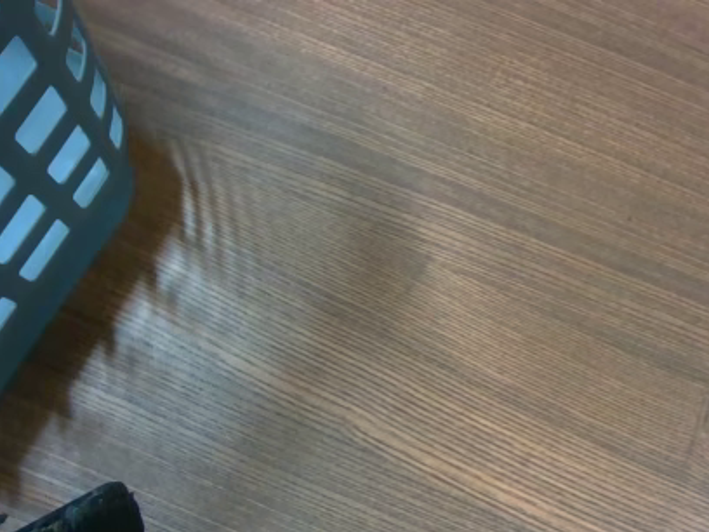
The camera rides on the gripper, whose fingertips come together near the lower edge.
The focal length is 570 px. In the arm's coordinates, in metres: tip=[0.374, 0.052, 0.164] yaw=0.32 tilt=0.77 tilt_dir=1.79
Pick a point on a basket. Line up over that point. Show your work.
Basket: at (4, 166)
Going straight down, the gripper lands at: (395, 499)
Error right in the image ≈ -0.137 m
Error up in the image ≈ 0.104 m
Image right, in the arm's axes = (cos(yaw), sin(yaw)) = (cos(0.32), sin(0.32)) = (0.949, 0.315)
Image up, in the arm's axes = (-sin(yaw), cos(yaw)) = (-0.315, 0.949)
Move = error right * image right + error up * image up = -0.137 * (0.949, 0.315) + 0.104 * (-0.315, 0.949) = (-0.163, 0.056) m
Target = tip + move = (0.374, 0.052) + (-0.163, 0.056) = (0.211, 0.108) m
Length of the move = sqrt((-0.163)^2 + 0.056^2) = 0.172 m
Lined up to begin with (within 0.02 m)? 0.172 >= 0.02, so no
